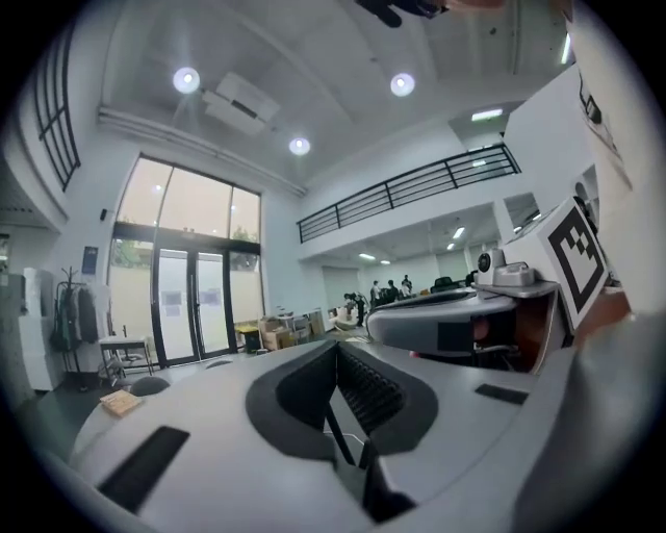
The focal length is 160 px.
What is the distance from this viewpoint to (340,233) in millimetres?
4434

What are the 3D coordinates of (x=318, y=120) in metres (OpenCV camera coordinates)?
(-0.475, -4.126, 3.535)

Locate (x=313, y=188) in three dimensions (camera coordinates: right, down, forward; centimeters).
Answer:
(-80.1, -277.4, 540.8)

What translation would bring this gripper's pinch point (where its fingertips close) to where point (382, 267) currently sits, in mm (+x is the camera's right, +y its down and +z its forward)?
(2330, 86, 7516)

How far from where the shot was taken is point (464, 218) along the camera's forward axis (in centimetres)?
362.0

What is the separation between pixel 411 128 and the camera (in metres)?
3.597

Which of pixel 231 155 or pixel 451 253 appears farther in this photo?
pixel 451 253

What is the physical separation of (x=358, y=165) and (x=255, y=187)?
3360 mm

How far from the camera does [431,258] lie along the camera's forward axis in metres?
6.542

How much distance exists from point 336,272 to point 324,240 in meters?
2.435

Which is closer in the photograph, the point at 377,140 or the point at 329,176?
the point at 377,140

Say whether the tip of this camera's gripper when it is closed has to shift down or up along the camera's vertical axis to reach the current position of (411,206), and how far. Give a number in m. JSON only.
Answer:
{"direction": "up", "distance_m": 1.440}

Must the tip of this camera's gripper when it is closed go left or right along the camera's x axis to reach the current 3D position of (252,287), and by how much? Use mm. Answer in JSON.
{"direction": "left", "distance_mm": 2326}

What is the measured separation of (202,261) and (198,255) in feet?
0.587

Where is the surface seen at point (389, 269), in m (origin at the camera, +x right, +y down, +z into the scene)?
(2.655, 0.240, 7.444)

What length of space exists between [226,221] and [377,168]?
177.78 inches

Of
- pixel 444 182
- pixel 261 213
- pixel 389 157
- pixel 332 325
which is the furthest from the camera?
pixel 332 325

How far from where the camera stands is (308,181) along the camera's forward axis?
5.572 m

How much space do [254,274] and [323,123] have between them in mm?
4843

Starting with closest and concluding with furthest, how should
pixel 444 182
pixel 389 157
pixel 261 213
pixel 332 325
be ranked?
pixel 444 182, pixel 389 157, pixel 261 213, pixel 332 325

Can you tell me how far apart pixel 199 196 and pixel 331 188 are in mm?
3905

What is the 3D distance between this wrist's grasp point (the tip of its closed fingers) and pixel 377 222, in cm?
407.4

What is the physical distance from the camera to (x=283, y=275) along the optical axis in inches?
180.76

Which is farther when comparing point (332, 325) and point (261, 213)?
point (332, 325)

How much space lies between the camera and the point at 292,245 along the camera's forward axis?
5.137 metres

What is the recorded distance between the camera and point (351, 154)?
473.2 cm

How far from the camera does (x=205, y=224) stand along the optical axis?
10.417ft
